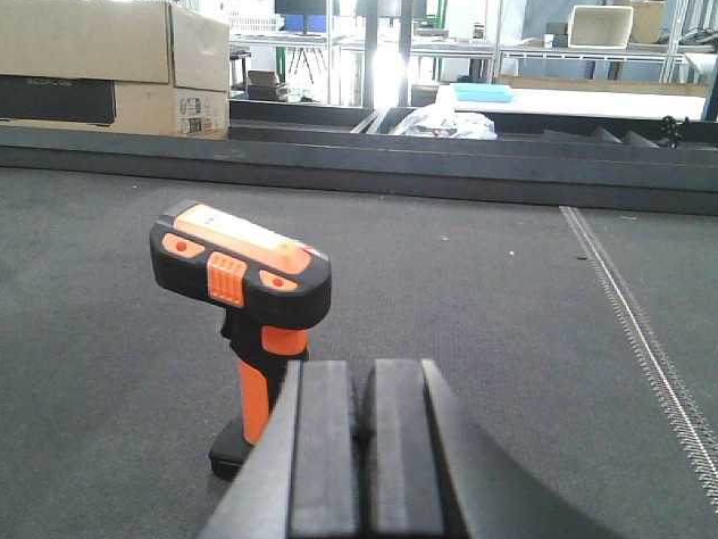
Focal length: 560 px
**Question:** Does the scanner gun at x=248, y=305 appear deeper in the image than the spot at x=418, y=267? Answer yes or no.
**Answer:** no

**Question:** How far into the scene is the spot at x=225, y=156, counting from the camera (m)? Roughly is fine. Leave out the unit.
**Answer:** 0.98

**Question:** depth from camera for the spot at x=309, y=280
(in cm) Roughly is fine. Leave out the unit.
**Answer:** 32

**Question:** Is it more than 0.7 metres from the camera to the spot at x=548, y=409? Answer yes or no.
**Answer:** no

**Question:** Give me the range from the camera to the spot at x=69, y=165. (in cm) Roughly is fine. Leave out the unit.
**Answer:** 103

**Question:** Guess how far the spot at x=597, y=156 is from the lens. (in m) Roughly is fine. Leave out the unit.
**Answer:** 1.11

